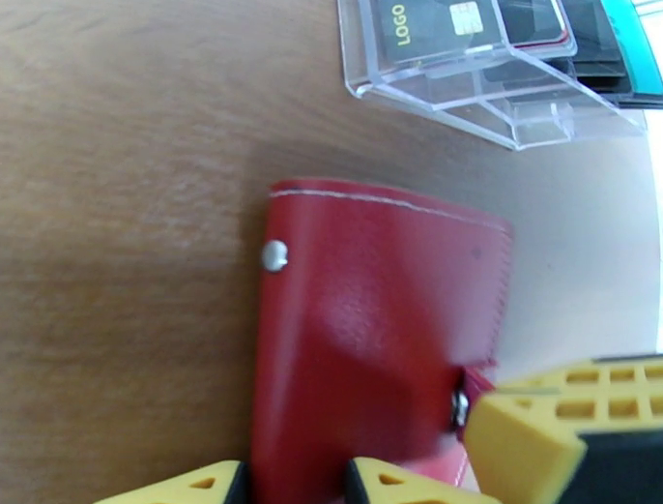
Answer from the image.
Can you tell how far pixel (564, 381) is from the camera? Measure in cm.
8.1 centimeters or so.
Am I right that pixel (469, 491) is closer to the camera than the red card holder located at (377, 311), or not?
Yep.
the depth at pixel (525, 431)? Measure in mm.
It's 67 millimeters away.
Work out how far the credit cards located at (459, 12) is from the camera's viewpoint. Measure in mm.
It's roughly 93 millimeters from the lens.
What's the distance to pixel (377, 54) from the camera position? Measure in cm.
Estimated at 10.6 centimeters.
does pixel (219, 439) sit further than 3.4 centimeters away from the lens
Yep.
